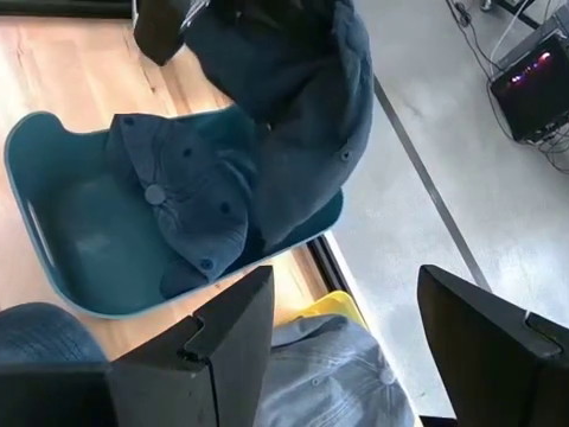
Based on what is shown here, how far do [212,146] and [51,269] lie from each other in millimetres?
176

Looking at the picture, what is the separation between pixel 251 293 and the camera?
8.6 cm

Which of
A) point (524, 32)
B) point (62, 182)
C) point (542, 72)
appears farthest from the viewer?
point (524, 32)

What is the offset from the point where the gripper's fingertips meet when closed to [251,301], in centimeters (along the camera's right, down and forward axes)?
(-2.7, 0.0, -2.7)

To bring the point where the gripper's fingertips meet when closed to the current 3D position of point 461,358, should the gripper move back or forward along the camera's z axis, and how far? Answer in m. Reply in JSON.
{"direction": "back", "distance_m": 0.030}

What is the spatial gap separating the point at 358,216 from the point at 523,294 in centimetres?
104.0

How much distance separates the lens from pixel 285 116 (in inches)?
10.78

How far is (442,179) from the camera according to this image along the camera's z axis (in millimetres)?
2006

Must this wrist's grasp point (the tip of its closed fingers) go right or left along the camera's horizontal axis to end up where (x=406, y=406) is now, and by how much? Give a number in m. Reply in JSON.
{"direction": "right", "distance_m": 0.097}

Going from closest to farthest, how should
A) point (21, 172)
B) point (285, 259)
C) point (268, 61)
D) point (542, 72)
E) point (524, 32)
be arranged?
point (268, 61)
point (21, 172)
point (285, 259)
point (542, 72)
point (524, 32)

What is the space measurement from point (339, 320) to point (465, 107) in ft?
7.882

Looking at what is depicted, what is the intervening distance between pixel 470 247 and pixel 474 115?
97.5 cm

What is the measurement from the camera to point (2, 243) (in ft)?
1.259

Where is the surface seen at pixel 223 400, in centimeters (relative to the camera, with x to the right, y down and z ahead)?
(-1.0, 3.1, 6.4)

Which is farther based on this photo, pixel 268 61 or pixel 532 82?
pixel 532 82

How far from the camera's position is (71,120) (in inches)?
17.97

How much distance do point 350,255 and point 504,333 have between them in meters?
1.542

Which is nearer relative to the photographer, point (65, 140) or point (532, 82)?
point (65, 140)

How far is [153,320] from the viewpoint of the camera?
0.405 m

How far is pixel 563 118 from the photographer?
7.288ft

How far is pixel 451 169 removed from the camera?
206.9 centimetres

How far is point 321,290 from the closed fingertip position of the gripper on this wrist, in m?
0.394

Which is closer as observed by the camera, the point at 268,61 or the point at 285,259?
the point at 268,61

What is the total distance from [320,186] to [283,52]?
0.094m

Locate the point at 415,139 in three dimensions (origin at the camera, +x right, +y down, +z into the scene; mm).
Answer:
(719, -405, 2045)

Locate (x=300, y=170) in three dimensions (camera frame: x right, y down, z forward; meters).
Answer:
(0.012, -0.029, 0.259)

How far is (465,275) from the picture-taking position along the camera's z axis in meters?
1.800
